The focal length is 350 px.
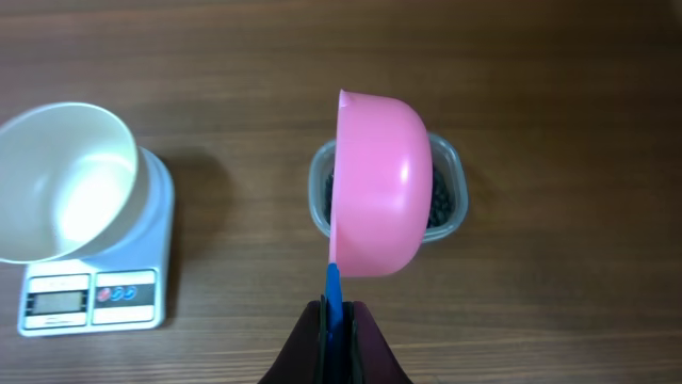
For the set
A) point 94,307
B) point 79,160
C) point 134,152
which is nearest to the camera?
point 134,152

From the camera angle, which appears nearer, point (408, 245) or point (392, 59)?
point (408, 245)

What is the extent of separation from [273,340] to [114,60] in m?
0.46

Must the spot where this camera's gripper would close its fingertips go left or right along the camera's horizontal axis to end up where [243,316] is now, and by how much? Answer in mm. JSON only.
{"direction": "left", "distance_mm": 105}

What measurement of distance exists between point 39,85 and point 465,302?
2.114ft

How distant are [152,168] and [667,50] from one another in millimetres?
730

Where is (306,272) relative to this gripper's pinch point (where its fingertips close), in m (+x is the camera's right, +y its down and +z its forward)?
(-0.036, 0.059, 0.305)

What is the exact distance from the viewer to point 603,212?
1.383 ft

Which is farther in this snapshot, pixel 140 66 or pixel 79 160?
pixel 140 66

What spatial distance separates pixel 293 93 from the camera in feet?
1.59

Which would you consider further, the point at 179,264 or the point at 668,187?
the point at 668,187

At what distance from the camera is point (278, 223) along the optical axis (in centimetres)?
42.1

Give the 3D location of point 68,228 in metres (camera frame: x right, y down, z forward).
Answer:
(-0.299, 0.042, 0.380)

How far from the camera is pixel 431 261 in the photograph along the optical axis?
403 mm

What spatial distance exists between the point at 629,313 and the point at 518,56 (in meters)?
0.36

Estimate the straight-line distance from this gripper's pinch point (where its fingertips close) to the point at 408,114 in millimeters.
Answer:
69

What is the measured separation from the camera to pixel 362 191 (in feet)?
0.34

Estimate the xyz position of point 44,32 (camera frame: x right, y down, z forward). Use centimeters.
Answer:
(-45.0, -24.4, 52.6)

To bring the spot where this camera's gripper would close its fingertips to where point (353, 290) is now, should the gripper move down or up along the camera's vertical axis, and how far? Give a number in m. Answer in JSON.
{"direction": "down", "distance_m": 0.078}

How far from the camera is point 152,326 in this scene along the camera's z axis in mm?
367

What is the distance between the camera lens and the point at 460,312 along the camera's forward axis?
38.4cm

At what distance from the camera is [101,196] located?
393 millimetres

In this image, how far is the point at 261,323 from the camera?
38.1 cm

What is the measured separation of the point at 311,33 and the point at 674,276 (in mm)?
558

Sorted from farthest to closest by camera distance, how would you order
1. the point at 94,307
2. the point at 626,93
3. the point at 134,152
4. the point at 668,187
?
the point at 626,93 > the point at 668,187 > the point at 94,307 > the point at 134,152

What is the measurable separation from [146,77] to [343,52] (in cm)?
28.8

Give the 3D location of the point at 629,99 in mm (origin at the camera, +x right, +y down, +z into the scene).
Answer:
(407, -128, 477)
